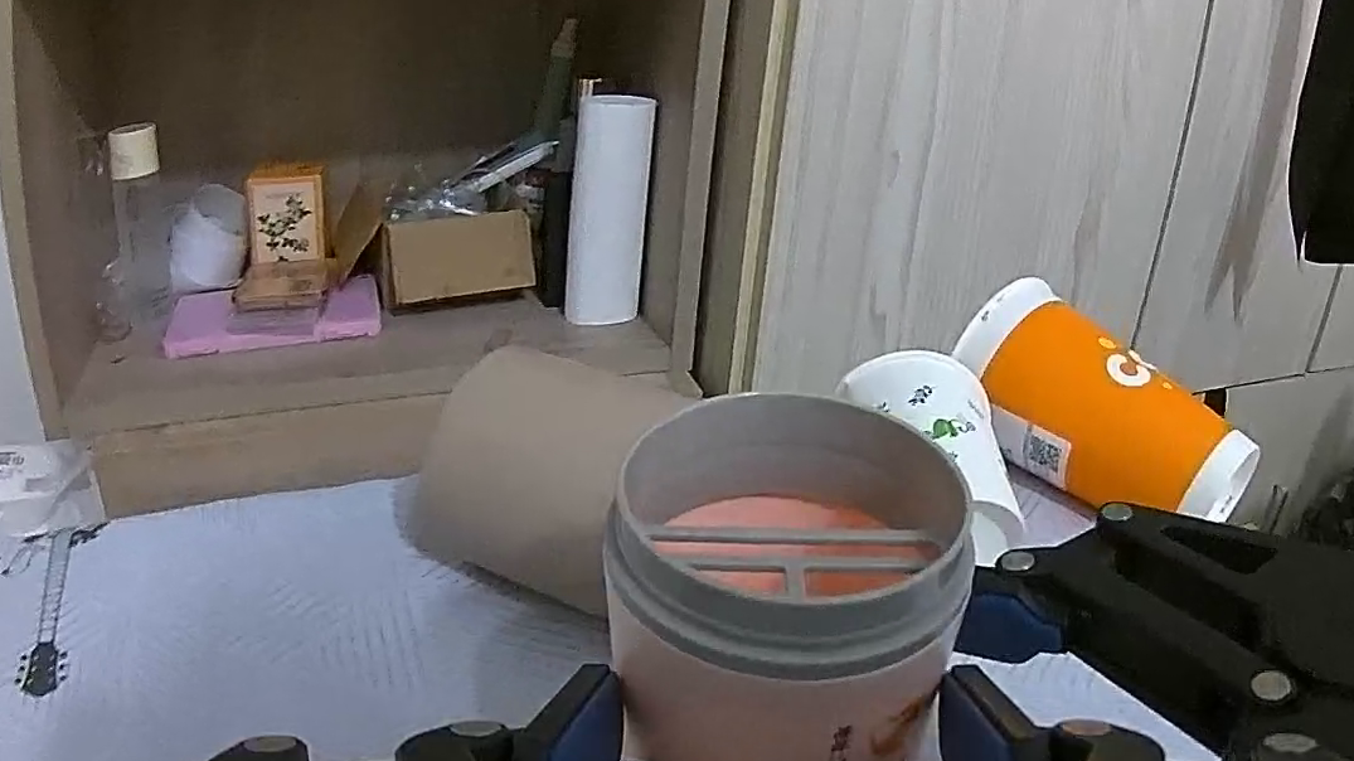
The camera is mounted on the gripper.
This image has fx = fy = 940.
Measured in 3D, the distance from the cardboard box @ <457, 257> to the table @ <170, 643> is 49.7 centimeters.
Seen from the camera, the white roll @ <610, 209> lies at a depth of 68.4 centimeters.
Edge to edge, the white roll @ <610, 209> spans 6.1 centimeters.
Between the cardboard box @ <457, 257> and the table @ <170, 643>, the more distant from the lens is the cardboard box.
